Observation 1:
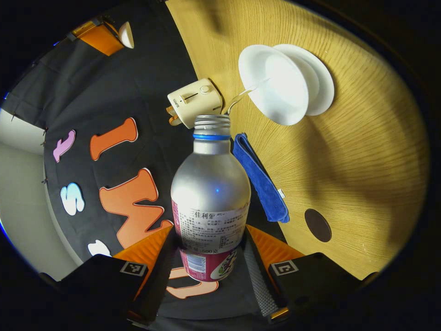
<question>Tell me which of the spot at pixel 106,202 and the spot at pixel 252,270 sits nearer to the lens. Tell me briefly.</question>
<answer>The spot at pixel 252,270, by the look of it.</answer>
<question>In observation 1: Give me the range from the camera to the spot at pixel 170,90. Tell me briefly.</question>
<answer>About 50.0 centimeters.</answer>
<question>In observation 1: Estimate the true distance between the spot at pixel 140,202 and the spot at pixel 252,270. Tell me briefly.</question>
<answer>Just about 53.0 centimeters.</answer>
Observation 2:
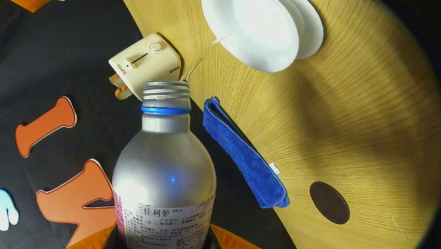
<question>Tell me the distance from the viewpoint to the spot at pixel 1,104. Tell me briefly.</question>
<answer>Depth: 33.6 centimeters.</answer>
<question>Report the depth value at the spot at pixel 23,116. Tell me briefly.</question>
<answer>Roughly 38.5 centimeters.</answer>
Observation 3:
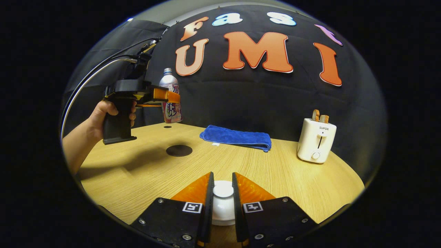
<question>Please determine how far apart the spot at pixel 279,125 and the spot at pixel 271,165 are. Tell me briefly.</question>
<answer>Approximately 30.1 centimeters.</answer>
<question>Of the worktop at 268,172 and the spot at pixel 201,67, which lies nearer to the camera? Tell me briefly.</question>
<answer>That's the worktop at 268,172.</answer>
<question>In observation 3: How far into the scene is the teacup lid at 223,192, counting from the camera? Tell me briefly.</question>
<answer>Close to 9.9 centimeters.</answer>
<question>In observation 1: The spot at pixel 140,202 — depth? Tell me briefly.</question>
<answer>I'd say 48.4 centimeters.</answer>
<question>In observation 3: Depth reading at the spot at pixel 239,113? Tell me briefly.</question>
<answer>I'd estimate 59.2 centimeters.</answer>
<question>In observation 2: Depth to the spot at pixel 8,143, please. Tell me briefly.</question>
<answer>Close to 32.3 centimeters.</answer>
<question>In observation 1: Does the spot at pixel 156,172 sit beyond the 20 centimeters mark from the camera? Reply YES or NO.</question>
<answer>YES</answer>
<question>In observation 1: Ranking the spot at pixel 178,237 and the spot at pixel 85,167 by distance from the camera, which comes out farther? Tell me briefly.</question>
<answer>the spot at pixel 85,167</answer>
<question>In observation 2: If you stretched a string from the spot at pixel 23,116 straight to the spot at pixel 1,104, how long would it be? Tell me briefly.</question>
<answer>I get 14.5 centimeters.</answer>
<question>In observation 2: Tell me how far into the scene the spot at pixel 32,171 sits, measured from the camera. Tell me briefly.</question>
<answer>The camera is 33.9 centimeters from the spot at pixel 32,171.</answer>
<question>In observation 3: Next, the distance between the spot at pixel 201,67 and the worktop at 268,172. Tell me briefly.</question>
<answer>About 70.4 centimeters, straight-line.</answer>
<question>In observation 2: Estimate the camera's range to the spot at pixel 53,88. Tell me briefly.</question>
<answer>Depth: 43.0 centimeters.</answer>
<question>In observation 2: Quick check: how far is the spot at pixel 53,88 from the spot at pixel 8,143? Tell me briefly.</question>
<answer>Close to 26.9 centimeters.</answer>
